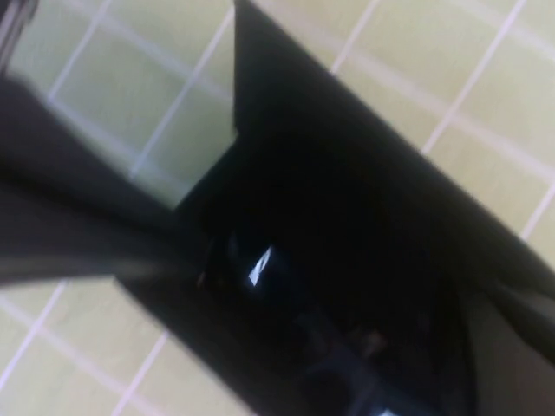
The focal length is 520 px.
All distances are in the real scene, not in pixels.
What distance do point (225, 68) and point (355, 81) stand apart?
0.057m

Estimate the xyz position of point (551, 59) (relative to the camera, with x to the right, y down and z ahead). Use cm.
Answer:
(11.2, -6.5, 21.6)

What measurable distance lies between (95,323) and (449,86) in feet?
0.579

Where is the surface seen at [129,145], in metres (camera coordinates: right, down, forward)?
(-0.064, -0.032, 0.230)

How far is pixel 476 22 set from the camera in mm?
220

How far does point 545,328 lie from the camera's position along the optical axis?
0.091 metres

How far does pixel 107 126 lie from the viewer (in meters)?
0.232

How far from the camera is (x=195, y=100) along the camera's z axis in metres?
0.230

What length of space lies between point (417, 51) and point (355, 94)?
31mm

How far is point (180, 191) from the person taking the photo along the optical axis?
0.227 m

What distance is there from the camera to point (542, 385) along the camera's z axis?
73 millimetres

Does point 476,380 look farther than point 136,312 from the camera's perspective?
No

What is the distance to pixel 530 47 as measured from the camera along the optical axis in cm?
21.7

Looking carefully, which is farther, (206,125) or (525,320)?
(206,125)

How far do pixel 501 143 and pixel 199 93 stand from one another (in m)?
0.129

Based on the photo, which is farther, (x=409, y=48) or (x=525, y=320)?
(x=409, y=48)

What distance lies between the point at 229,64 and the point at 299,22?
35 mm

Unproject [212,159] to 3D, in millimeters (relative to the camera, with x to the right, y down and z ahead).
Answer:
(-28, -26, 227)

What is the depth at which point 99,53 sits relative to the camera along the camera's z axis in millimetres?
236

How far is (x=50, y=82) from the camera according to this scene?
0.237 metres
